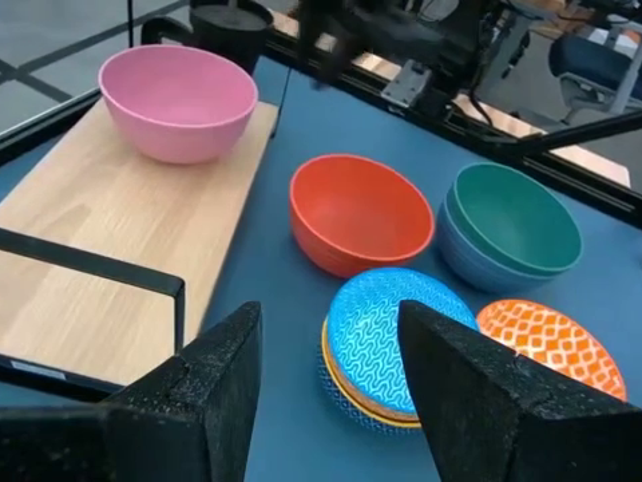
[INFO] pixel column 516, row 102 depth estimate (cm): 321.2
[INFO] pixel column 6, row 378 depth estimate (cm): 30.2
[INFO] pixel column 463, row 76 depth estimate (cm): 68.1
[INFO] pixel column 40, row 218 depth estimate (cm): 35.0
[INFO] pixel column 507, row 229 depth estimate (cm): 56.7
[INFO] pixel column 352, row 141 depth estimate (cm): 67.1
